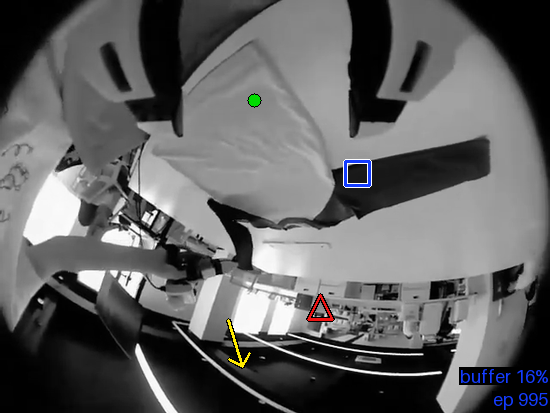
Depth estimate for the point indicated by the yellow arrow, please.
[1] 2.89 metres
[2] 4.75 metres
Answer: 1
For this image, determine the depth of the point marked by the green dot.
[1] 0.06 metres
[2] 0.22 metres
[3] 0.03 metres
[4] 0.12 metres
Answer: 2
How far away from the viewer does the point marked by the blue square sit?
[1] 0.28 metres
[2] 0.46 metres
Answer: 1
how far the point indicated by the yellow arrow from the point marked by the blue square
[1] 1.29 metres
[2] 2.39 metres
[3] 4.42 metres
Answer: 3
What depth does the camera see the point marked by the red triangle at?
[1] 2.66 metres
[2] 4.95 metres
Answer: 1
